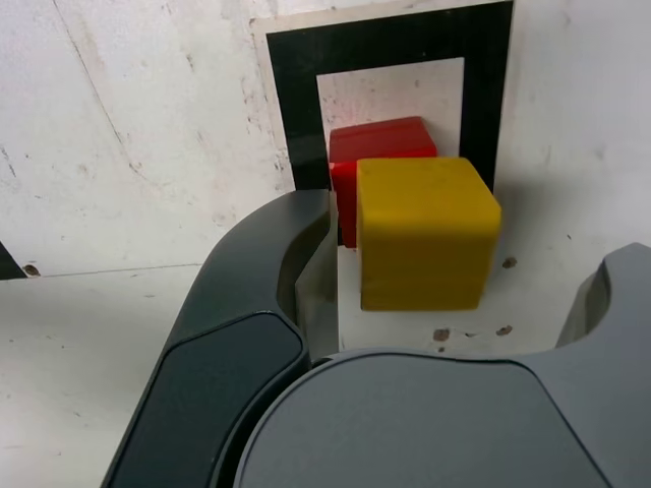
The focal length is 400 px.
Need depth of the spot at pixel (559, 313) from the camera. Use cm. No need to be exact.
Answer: approx. 23 cm
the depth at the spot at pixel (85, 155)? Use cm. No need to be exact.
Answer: approx. 19 cm
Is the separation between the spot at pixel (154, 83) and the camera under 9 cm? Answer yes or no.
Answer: no
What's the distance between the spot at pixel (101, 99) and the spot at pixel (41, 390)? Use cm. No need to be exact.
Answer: approx. 24 cm
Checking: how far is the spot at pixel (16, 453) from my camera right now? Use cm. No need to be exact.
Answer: approx. 35 cm
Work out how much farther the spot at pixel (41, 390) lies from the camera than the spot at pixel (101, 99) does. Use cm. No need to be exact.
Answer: approx. 12 cm
